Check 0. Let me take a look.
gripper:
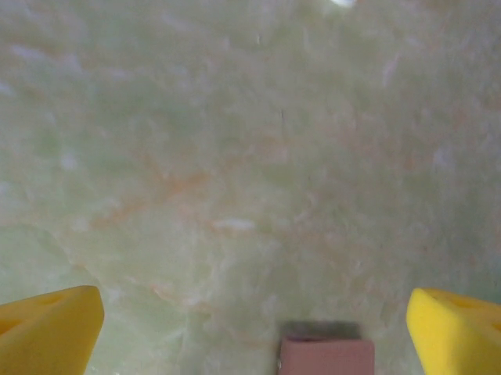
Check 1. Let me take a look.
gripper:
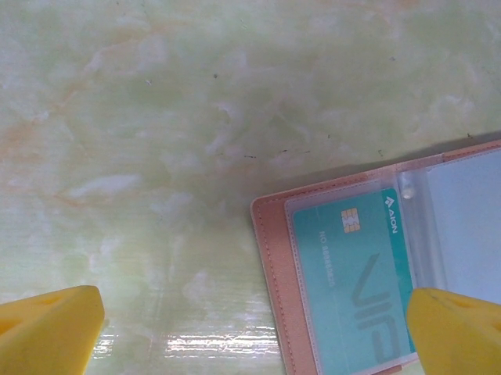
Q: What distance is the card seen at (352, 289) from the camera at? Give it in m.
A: approx. 0.151 metres
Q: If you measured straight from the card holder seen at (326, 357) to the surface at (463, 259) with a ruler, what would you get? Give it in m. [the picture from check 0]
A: approx. 0.186 metres
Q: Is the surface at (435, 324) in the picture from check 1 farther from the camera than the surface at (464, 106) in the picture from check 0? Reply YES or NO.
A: NO
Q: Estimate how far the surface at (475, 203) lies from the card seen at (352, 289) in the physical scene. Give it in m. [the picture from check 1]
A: approx. 0.079 metres
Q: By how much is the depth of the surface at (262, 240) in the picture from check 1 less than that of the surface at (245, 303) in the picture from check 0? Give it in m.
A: 0.062 metres
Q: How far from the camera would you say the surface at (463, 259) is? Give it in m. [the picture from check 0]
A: approx. 0.299 metres
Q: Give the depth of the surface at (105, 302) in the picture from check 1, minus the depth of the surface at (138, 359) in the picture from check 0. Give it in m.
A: -0.044 metres
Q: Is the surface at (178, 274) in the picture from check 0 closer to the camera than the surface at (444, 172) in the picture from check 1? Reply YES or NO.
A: NO
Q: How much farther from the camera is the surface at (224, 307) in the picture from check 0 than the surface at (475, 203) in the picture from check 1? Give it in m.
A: 0.047 metres
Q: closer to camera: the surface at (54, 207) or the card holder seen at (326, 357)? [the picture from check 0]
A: the surface at (54, 207)
